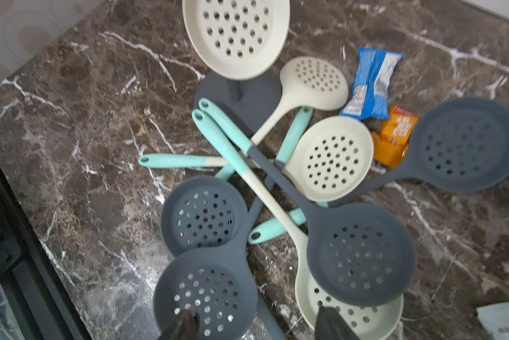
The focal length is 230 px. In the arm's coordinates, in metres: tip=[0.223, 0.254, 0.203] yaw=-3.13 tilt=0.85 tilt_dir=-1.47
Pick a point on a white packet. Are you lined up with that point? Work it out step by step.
White packet: pixel (507, 326)
Spot straight below the gripper: (275, 299)
Gap right in the picture ≈ 0.227 m
Gap up in the picture ≈ -0.020 m
Picture right, in the arm's axes = (cos(yaw), sin(yaw)) = (cos(-3.13), sin(-3.13)) = (-1.000, -0.012)
Picture up, in the arm's axes = (-sin(yaw), cos(yaw)) = (0.012, -1.000)
Move = gap right × picture right + gap up × picture up = 0.227 × (-1.000, -0.012) + (-0.020) × (0.012, -1.000) = (-0.227, 0.017) m
Target = tip + move = (0.223, 0.254) + (-0.227, 0.017) = (-0.004, 0.271) m
Distance to move = √((-0.227)² + 0.017²) = 0.228 m
Lined up (within 0.02 m)? 0.228 ≥ 0.02, so no
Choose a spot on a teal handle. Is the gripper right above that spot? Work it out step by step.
Teal handle: pixel (206, 125)
Spot straight below the gripper: (275, 299)
Gap right in the picture ≈ -0.085 m
Gap up in the picture ≈ 0.197 m
Picture right, in the arm's axes = (cos(yaw), sin(yaw)) = (cos(-3.13), sin(-3.13)) = (-1.000, -0.012)
Picture up, in the arm's axes = (-sin(yaw), cos(yaw)) = (0.012, -1.000)
Move = gap right × picture right + gap up × picture up = -0.085 × (-1.000, -0.012) + 0.197 × (0.012, -1.000) = (0.087, -0.196) m
Target = tip + move = (0.223, 0.254) + (0.087, -0.196) = (0.310, 0.058) m
Distance to move = √(0.087² + (-0.196)²) = 0.214 m
Lined up (within 0.02 m)? 0.214 ≥ 0.02, so no
